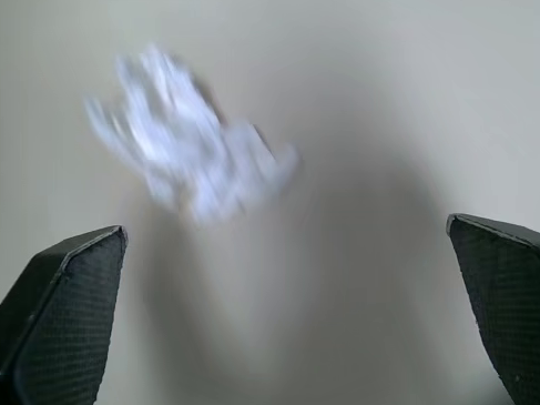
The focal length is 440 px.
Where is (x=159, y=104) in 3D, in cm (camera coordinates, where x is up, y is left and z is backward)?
(3.2, 3.7, -14.2)

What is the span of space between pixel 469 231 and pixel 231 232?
0.071m

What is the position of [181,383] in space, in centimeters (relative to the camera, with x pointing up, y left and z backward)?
(-5.2, 2.6, -12.3)

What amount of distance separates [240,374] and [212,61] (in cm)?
10.5

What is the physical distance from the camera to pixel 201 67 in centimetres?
15.1

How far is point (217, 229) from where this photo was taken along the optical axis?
0.455 ft

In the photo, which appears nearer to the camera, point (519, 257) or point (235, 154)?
point (519, 257)

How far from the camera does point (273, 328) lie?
0.138 m

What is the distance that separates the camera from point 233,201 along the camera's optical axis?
0.141m

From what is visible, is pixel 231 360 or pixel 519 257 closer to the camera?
pixel 519 257

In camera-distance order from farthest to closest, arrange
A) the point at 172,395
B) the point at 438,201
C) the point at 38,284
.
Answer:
the point at 438,201, the point at 172,395, the point at 38,284

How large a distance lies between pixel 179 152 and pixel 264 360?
0.232 feet

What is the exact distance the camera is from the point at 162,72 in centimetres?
14.6

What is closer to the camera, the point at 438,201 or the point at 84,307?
the point at 84,307

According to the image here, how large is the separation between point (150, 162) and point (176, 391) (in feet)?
0.226

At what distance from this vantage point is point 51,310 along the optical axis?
0.203ft

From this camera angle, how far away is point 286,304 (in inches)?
5.55

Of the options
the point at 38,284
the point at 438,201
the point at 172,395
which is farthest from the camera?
the point at 438,201

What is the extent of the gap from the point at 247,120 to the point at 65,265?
94 millimetres

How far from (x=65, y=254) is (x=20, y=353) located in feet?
0.065

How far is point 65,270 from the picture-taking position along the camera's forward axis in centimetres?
6.8

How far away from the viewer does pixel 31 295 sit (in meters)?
0.062

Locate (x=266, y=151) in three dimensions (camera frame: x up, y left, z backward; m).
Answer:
(0.017, 0.001, -0.149)
